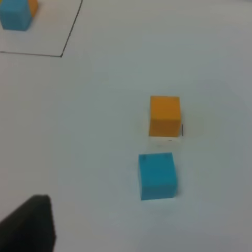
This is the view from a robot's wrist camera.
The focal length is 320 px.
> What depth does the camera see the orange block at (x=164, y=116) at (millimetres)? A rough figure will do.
406 mm
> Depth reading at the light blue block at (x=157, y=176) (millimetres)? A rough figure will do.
356 mm
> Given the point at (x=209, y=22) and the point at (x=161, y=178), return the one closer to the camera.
the point at (x=161, y=178)
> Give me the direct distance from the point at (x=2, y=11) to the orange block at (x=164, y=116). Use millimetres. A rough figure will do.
353 mm
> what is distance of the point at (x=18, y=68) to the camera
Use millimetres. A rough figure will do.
531 mm
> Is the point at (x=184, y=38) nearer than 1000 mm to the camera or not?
yep
